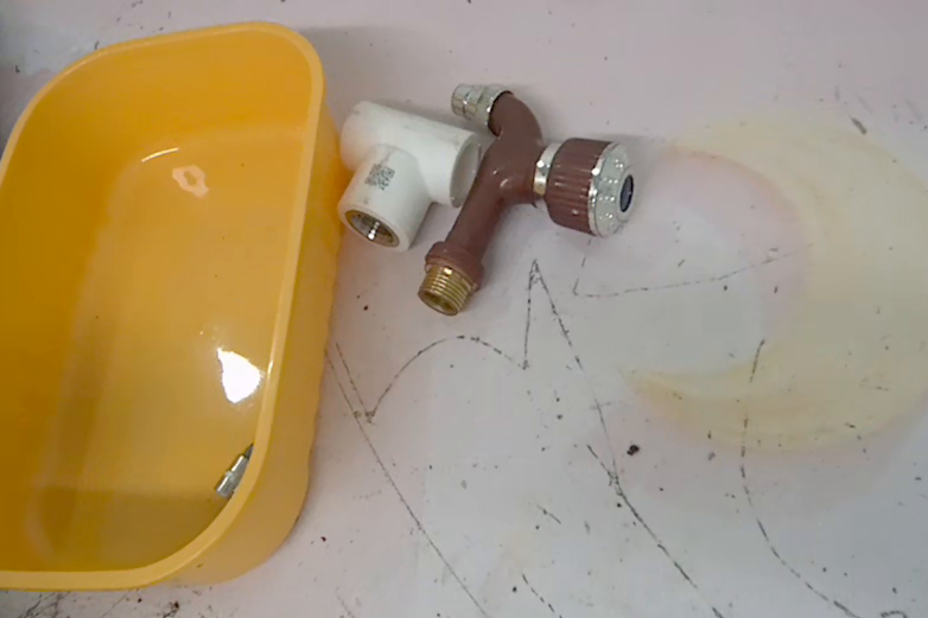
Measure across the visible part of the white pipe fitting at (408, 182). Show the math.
Physical span ~ 5.3 cm
Endpoints: (351, 167), (464, 197)
Span in pixels = sqrt((464 - 351)**2 + (197 - 167)**2) = 117 px
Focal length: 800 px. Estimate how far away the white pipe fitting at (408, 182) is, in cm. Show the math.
Depth = focal length * physical span / span in pixels = 800 * 5.3 / 117 = 36.2 cm
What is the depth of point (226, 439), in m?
0.361
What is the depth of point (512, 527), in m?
0.317
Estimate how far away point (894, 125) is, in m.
0.352
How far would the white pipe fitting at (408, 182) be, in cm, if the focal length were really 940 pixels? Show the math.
Depth = focal length * physical span / span in pixels = 940 * 5.3 / 117 = 42.6 cm
